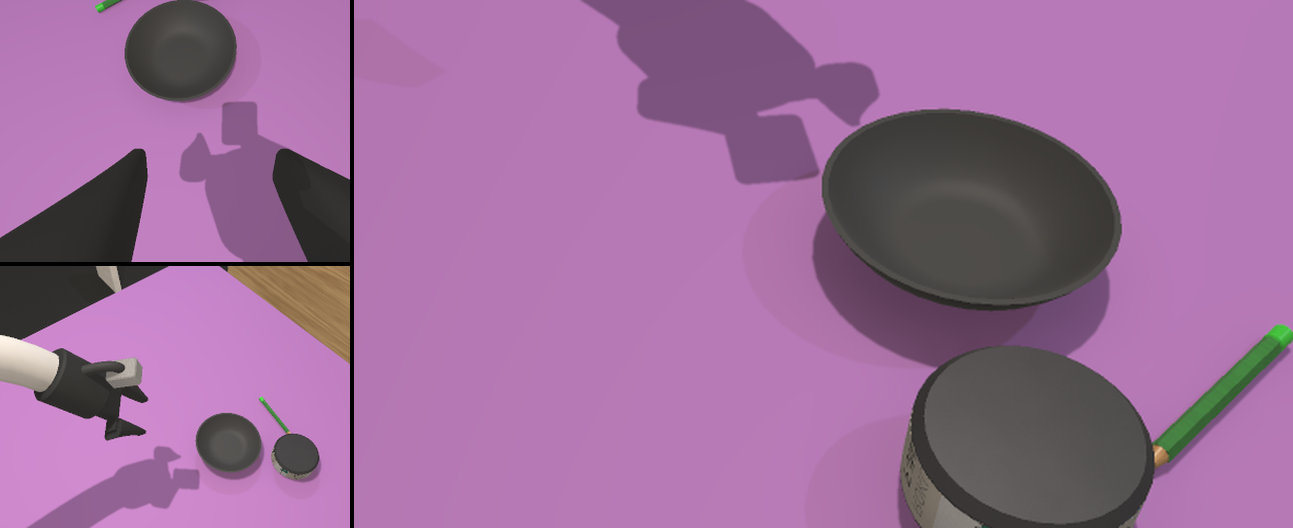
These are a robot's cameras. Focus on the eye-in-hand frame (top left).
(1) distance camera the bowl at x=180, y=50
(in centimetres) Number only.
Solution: 30.8
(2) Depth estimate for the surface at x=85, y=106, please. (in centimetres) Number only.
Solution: 31.1
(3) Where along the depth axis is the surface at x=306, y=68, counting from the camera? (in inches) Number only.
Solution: 11.3
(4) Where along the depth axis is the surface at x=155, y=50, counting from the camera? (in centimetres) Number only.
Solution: 31.1
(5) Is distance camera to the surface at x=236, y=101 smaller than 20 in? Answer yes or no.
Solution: Yes.
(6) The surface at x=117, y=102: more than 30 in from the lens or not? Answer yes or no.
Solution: No.
